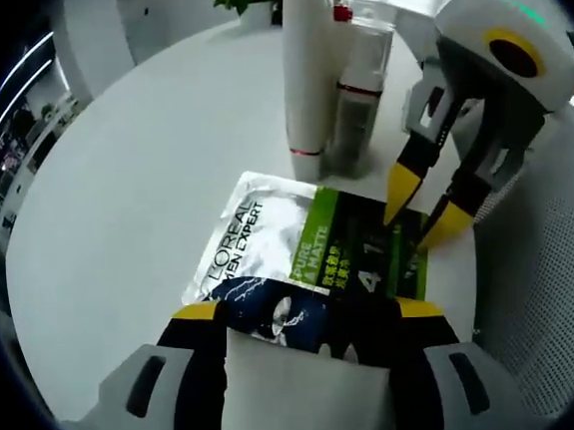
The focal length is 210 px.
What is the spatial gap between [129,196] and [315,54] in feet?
0.724

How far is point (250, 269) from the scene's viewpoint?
0.137m

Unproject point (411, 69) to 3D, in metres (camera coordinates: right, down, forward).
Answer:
(0.268, -0.322, 0.322)

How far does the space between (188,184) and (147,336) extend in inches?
5.46

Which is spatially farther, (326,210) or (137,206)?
(137,206)

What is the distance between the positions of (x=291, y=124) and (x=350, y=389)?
0.565ft

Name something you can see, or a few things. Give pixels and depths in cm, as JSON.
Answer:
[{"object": "table", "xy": [131, 176], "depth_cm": 20.0}, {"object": "white tube", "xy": [307, 66], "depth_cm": 8.7}, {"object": "sachet", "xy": [299, 256], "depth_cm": 13.8}]

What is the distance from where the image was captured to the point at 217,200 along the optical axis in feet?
0.555

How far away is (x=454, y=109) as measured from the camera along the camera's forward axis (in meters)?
0.080

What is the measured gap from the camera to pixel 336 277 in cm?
12.9

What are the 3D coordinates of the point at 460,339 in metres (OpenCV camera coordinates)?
(0.125, 0.093, 0.094)

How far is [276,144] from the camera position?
19.9cm

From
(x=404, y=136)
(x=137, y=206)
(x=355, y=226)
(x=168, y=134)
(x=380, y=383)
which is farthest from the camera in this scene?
(x=168, y=134)

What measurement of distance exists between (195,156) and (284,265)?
0.488 ft

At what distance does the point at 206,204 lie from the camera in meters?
0.168

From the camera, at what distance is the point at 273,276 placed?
5.22 inches

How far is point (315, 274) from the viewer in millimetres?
131

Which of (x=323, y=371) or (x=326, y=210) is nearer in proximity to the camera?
(x=323, y=371)
